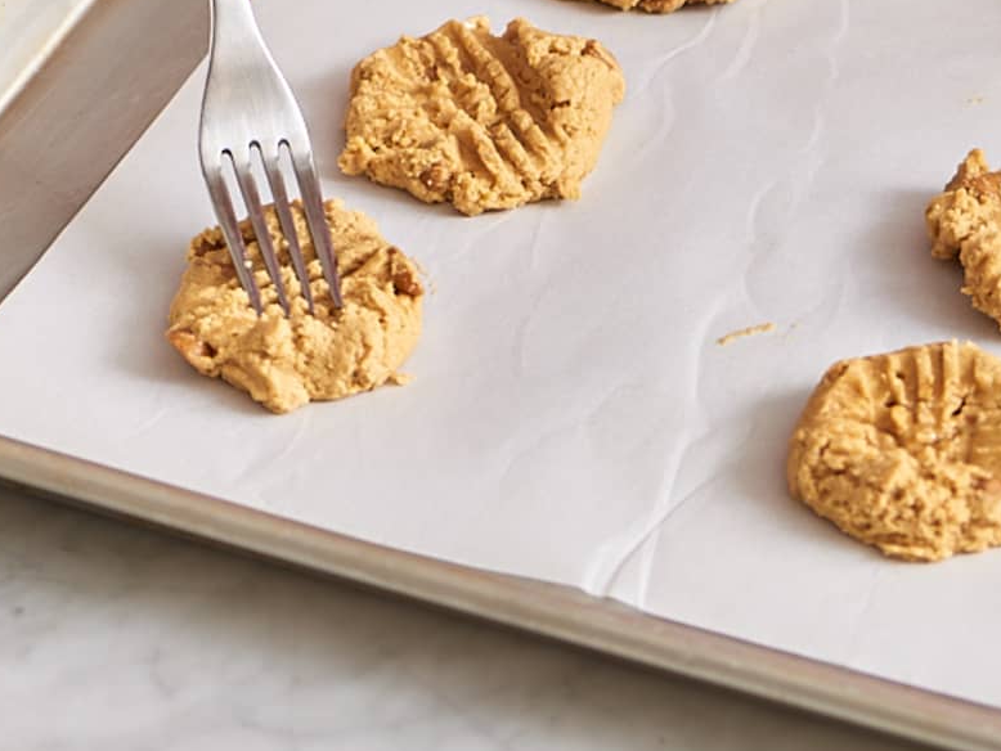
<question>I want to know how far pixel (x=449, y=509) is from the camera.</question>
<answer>About 755mm.</answer>
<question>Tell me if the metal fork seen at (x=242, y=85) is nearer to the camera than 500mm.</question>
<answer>no</answer>
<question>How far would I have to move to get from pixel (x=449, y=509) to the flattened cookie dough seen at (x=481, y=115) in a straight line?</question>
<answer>Roughly 103mm.</answer>
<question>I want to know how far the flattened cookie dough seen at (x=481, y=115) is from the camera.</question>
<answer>About 822mm from the camera.</answer>
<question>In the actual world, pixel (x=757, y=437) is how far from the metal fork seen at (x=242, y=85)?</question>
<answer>That's roughly 133mm.</answer>
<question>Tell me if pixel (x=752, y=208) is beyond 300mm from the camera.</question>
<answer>yes</answer>
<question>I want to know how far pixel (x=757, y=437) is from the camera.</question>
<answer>Depth: 770mm.</answer>
